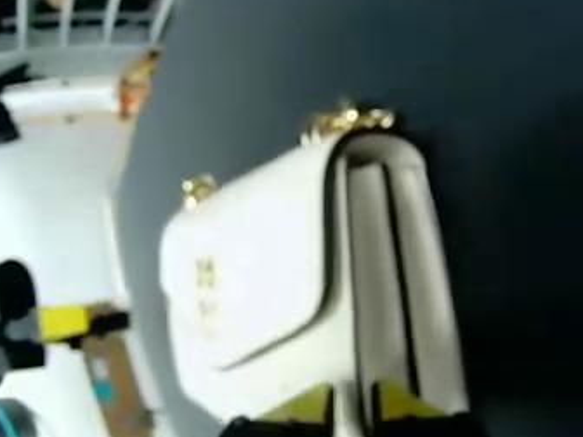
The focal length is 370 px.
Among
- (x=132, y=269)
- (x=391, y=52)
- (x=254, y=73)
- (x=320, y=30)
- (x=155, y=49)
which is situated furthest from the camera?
(x=155, y=49)

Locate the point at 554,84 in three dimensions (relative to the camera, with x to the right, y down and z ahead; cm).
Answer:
(7.7, -4.3, 8.6)

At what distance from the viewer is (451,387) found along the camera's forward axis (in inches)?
4.54

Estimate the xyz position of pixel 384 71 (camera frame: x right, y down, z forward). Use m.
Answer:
(0.037, -0.063, 0.144)

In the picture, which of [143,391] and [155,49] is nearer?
[143,391]

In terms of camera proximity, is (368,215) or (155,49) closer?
(368,215)

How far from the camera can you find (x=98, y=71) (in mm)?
2870

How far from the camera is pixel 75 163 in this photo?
2448 millimetres

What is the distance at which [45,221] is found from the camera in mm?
2181

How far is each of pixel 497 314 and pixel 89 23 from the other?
413.7 centimetres

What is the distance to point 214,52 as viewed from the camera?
29.4 cm

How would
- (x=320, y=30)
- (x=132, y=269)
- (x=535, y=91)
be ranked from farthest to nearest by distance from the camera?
(x=132, y=269)
(x=320, y=30)
(x=535, y=91)

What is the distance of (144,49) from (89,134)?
1.076 meters

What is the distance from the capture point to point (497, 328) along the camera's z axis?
0.362 ft

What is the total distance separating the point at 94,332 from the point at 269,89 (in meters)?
0.283

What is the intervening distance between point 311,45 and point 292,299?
13.6 centimetres

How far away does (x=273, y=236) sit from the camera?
12.5cm

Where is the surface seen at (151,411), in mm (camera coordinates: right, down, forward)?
(-867, 1104, 1864)

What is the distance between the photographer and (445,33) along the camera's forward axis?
0.383 ft

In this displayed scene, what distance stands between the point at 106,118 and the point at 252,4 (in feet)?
9.866

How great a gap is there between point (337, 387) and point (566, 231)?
0.086 metres

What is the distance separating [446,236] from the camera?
12.4 cm

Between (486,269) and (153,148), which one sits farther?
(153,148)
